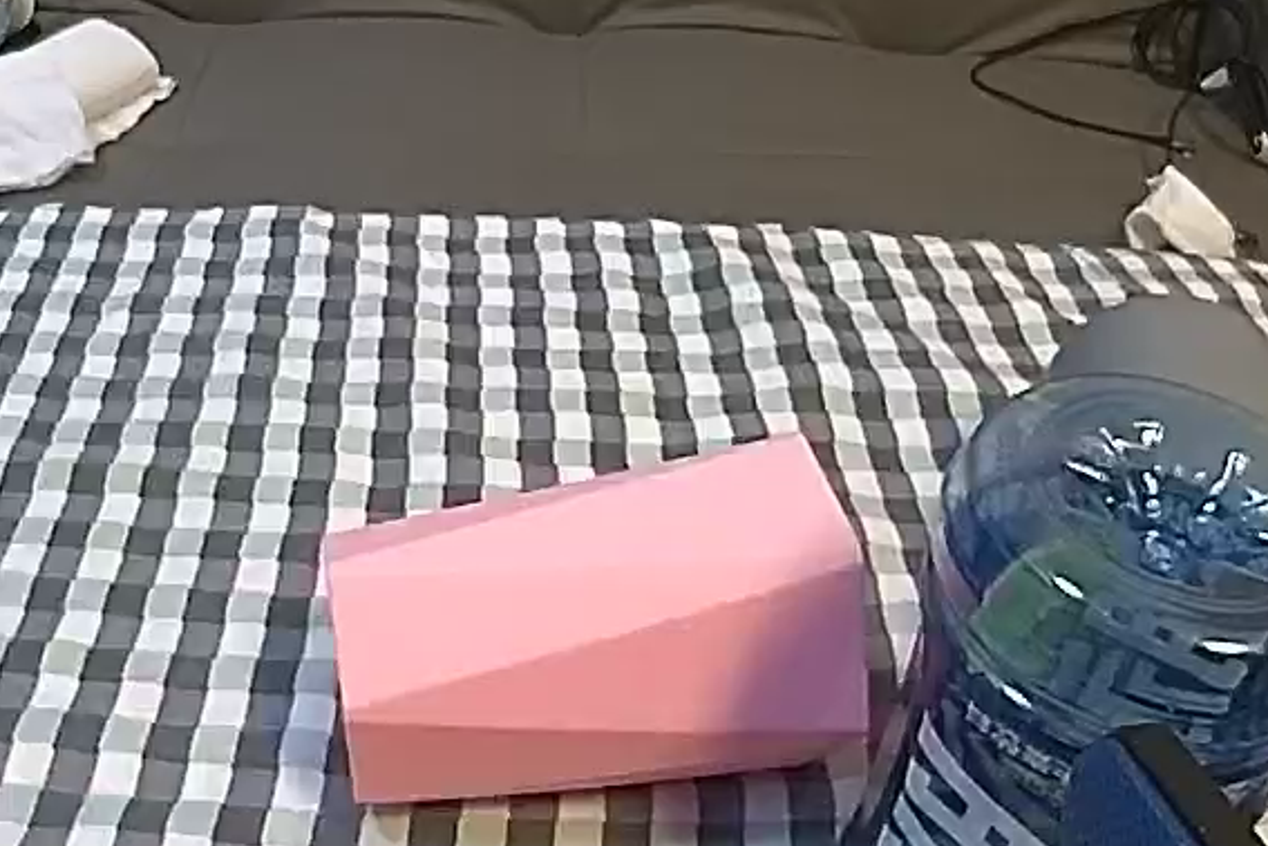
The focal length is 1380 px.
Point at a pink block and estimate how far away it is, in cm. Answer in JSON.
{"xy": [665, 621], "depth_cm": 23.6}
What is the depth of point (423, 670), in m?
0.234
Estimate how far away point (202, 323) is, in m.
0.394
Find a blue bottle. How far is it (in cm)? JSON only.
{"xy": [1137, 549], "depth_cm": 17.4}
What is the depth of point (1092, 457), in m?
0.189
